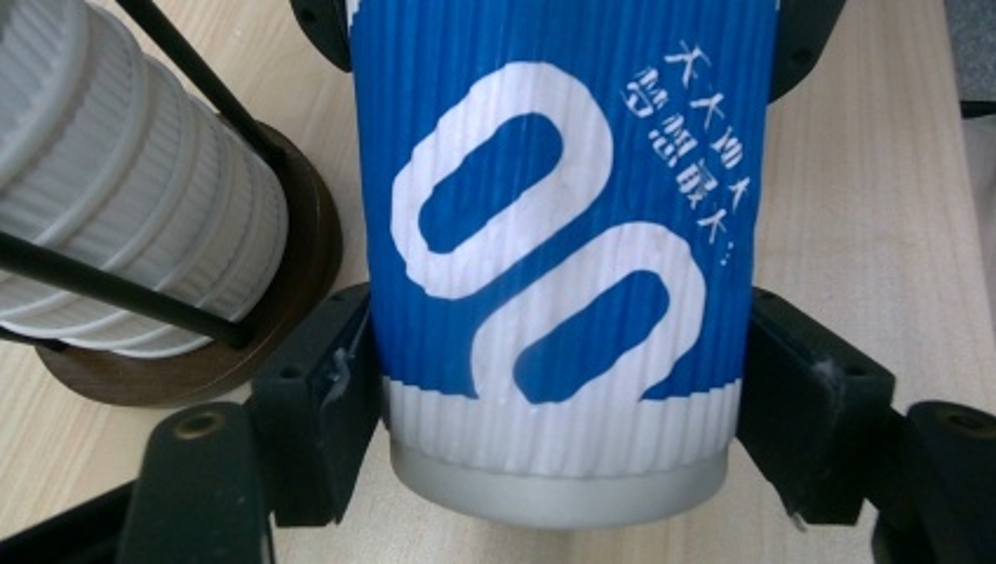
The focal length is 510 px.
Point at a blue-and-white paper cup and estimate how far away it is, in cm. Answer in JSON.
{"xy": [562, 113], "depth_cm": 5.1}
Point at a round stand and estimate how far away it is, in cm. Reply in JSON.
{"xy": [118, 381], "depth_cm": 15.9}
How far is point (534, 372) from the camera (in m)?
0.057
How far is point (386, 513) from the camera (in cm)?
14.6
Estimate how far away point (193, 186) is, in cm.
12.8
